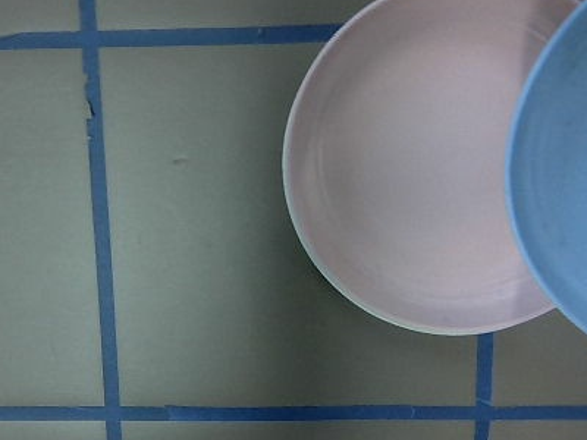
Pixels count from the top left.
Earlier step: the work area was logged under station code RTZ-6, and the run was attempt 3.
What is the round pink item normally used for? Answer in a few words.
Holding or serving food
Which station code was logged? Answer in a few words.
RTZ-6
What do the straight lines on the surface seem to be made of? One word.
Tape
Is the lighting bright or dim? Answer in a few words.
Fairly dim
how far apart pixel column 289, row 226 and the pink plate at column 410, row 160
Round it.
0.08 m
